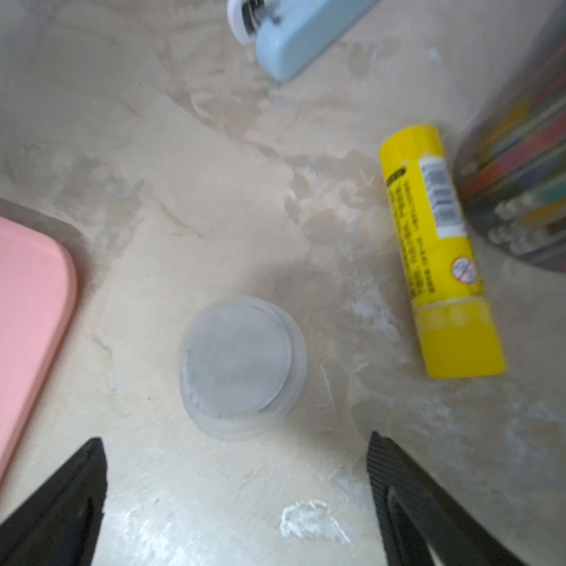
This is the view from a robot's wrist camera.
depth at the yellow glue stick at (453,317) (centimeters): 12
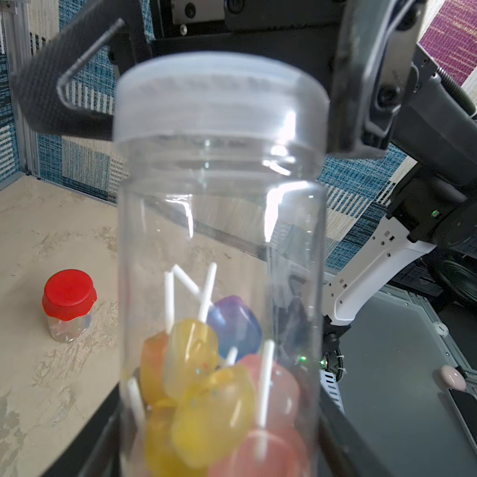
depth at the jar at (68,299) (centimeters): 39
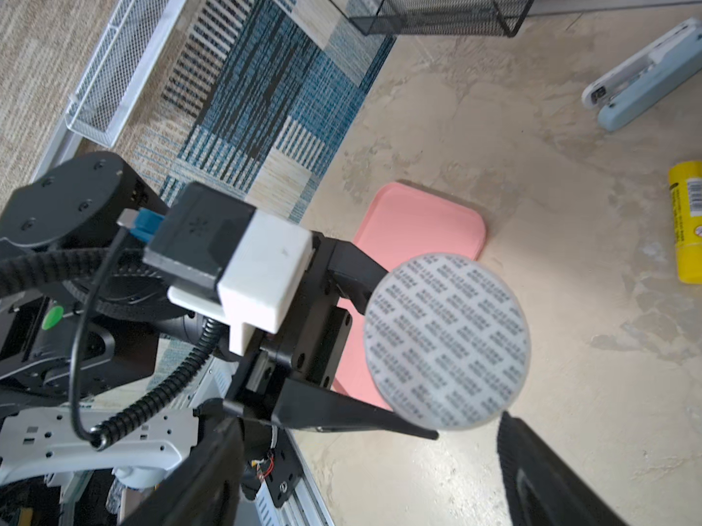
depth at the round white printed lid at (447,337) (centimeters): 11
